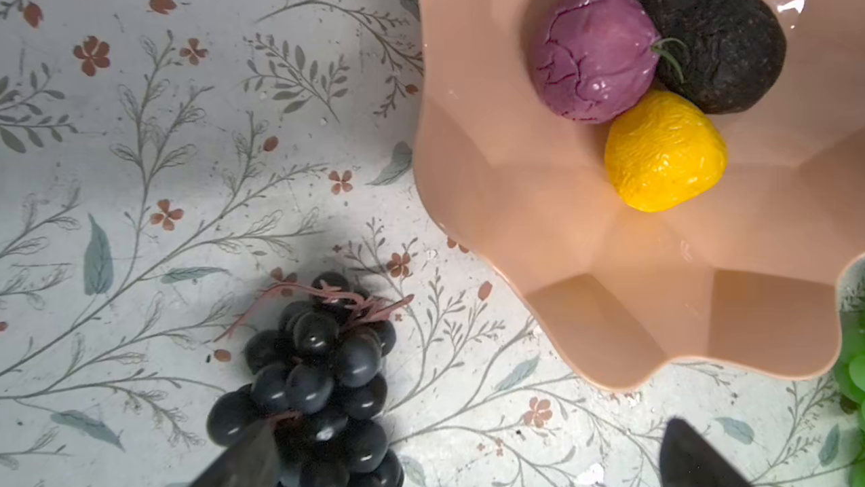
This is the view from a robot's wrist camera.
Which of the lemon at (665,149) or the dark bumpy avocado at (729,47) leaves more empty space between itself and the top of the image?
the lemon

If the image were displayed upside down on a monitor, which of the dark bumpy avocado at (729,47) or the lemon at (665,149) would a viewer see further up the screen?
the lemon

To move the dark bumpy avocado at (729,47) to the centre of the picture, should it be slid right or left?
left

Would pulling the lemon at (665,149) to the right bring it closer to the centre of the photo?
no

